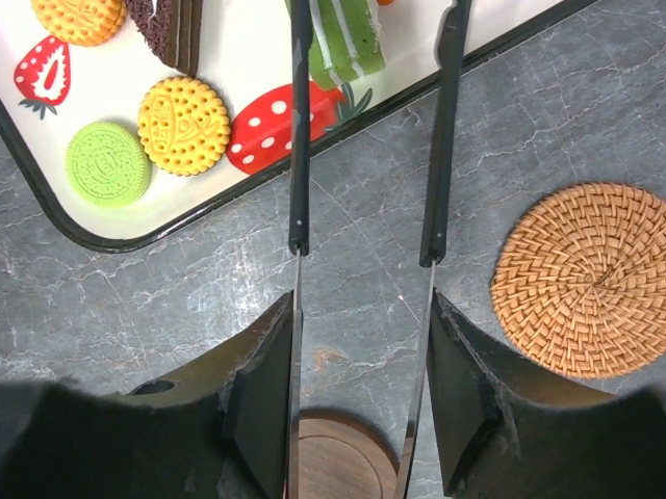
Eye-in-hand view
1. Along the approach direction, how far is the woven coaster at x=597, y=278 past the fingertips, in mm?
46
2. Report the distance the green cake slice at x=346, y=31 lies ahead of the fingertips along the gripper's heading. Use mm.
113
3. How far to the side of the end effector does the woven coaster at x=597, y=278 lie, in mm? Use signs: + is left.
-113
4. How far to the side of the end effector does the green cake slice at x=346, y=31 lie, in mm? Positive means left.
+8
